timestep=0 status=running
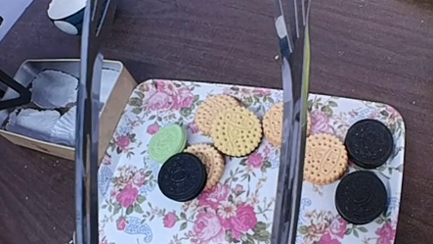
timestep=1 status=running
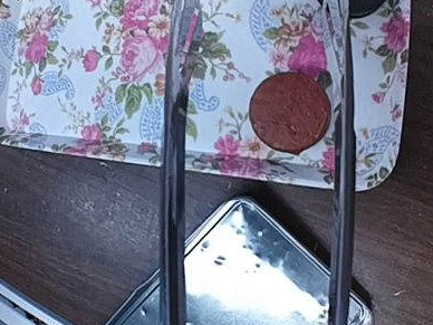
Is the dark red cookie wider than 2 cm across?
Yes.

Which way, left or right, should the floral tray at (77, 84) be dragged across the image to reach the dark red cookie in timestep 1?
Right.

